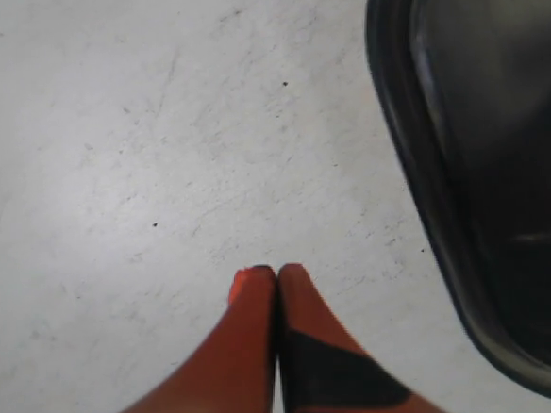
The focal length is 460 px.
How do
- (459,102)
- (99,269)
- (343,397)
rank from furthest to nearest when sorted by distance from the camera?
1. (99,269)
2. (459,102)
3. (343,397)

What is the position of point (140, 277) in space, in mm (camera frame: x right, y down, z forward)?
(-70, 37, 244)

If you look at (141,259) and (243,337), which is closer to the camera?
(243,337)

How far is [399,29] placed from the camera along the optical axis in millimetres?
124

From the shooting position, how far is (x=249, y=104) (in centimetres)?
20.1

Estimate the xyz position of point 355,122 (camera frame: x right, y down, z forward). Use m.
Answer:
(0.034, -0.036, 0.195)

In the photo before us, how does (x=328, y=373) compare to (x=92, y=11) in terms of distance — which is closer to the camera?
(x=328, y=373)

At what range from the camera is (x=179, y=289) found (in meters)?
0.243

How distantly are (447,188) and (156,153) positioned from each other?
135mm

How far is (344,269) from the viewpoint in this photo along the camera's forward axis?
22.1 cm

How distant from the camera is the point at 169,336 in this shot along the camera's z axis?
25.5 centimetres

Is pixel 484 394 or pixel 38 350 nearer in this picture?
pixel 484 394

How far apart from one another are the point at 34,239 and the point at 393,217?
185 mm

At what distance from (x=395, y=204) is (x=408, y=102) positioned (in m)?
0.083

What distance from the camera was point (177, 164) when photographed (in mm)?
217

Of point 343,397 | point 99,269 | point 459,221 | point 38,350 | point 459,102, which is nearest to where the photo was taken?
point 343,397

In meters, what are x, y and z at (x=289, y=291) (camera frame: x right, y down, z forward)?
(0.003, 0.018, 0.100)

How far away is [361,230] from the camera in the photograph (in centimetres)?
21.3

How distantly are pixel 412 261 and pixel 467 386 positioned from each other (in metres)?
0.070

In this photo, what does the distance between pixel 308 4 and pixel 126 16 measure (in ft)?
0.258

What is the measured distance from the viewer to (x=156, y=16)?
0.195 meters

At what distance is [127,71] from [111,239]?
0.284ft

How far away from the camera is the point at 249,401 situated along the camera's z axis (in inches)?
2.55
